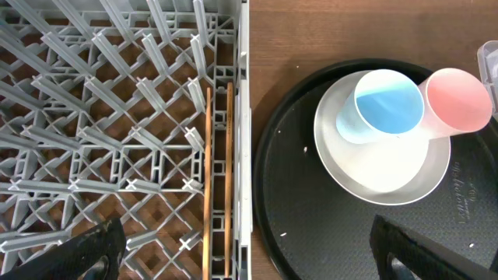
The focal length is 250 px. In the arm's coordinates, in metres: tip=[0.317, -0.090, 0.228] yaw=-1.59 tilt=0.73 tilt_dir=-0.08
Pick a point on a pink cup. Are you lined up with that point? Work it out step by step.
Pink cup: pixel (457, 101)
Where the gripper would land if lowered vertically: (240, 219)
Error right in the image ≈ 0.241 m
Error up in the image ≈ 0.127 m
Image right, in the arm's axes = (cos(yaw), sin(yaw)) = (cos(-1.59), sin(-1.59)) = (-0.019, -1.000)
Image up, in the arm's axes = (-sin(yaw), cos(yaw)) = (1.000, -0.019)
Move = error right * image right + error up * image up = 0.241 * (-0.019, -1.000) + 0.127 * (1.000, -0.019) = (0.122, -0.243) m
Target = tip + move = (0.317, -0.090) + (0.122, -0.243) = (0.439, -0.333) m
Length of the move = sqrt(0.122^2 + (-0.243)^2) = 0.272 m
Lined up (within 0.02 m)? 0.272 >= 0.02, so no
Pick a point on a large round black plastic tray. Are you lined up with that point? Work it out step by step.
Large round black plastic tray: pixel (315, 220)
Where the gripper would land if lowered vertically: (240, 219)
Error right in the image ≈ 0.098 m
Error up in the image ≈ -0.004 m
Image right, in the arm's axes = (cos(yaw), sin(yaw)) = (cos(-1.59), sin(-1.59)) = (-0.019, -1.000)
Image up, in the arm's axes = (-sin(yaw), cos(yaw)) = (1.000, -0.019)
Move = error right * image right + error up * image up = 0.098 * (-0.019, -1.000) + (-0.004) * (1.000, -0.019) = (-0.006, -0.098) m
Target = tip + move = (0.317, -0.090) + (-0.006, -0.098) = (0.311, -0.188) m
Length of the move = sqrt((-0.006)^2 + (-0.098)^2) = 0.098 m
Lined up (within 0.02 m)? 0.098 >= 0.02, so no
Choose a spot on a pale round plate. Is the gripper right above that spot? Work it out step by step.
Pale round plate: pixel (390, 171)
Where the gripper would land if lowered vertically: (240, 219)
Error right in the image ≈ 0.205 m
Error up in the image ≈ 0.060 m
Image right, in the arm's axes = (cos(yaw), sin(yaw)) = (cos(-1.59), sin(-1.59)) = (-0.019, -1.000)
Image up, in the arm's axes = (-sin(yaw), cos(yaw)) = (1.000, -0.019)
Move = error right * image right + error up * image up = 0.205 * (-0.019, -1.000) + 0.060 * (1.000, -0.019) = (0.056, -0.206) m
Target = tip + move = (0.317, -0.090) + (0.056, -0.206) = (0.373, -0.296) m
Length of the move = sqrt(0.056^2 + (-0.206)^2) = 0.213 m
Lined up (within 0.02 m)? 0.213 >= 0.02, so no
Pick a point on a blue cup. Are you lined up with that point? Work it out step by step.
Blue cup: pixel (381, 113)
Where the gripper would land if lowered vertically: (240, 219)
Error right in the image ≈ 0.172 m
Error up in the image ≈ 0.123 m
Image right, in the arm's axes = (cos(yaw), sin(yaw)) = (cos(-1.59), sin(-1.59)) = (-0.019, -1.000)
Image up, in the arm's axes = (-sin(yaw), cos(yaw)) = (1.000, -0.019)
Move = error right * image right + error up * image up = 0.172 * (-0.019, -1.000) + 0.123 * (1.000, -0.019) = (0.120, -0.174) m
Target = tip + move = (0.317, -0.090) + (0.120, -0.174) = (0.437, -0.264) m
Length of the move = sqrt(0.120^2 + (-0.174)^2) = 0.211 m
Lined up (within 0.02 m)? 0.211 >= 0.02, so no
